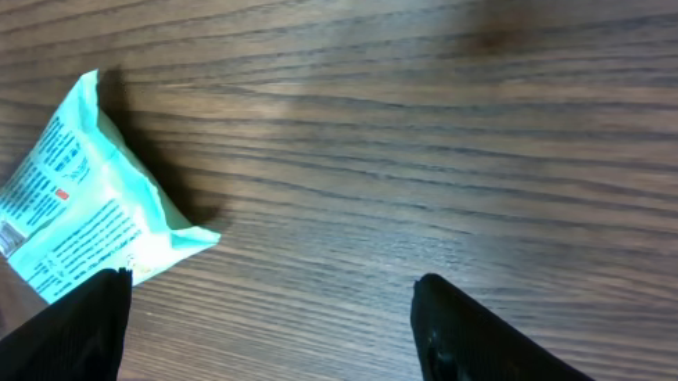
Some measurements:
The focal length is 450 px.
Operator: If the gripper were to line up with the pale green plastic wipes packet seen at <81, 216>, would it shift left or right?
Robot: For the pale green plastic wipes packet seen at <81, 216>, it's left.
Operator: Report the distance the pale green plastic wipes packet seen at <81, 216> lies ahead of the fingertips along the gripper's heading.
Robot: It's 0.079 meters.
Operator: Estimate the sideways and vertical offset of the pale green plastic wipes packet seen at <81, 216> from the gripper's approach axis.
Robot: To line the gripper up with the pale green plastic wipes packet seen at <81, 216> in its own frame, it should move 0.079 meters left and 0.037 meters down.
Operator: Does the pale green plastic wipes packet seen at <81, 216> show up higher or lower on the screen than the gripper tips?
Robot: In the picture, the pale green plastic wipes packet seen at <81, 216> appears higher than the gripper tips.
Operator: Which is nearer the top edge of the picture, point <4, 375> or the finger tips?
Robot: The finger tips are closer to the top edge than point <4, 375>.
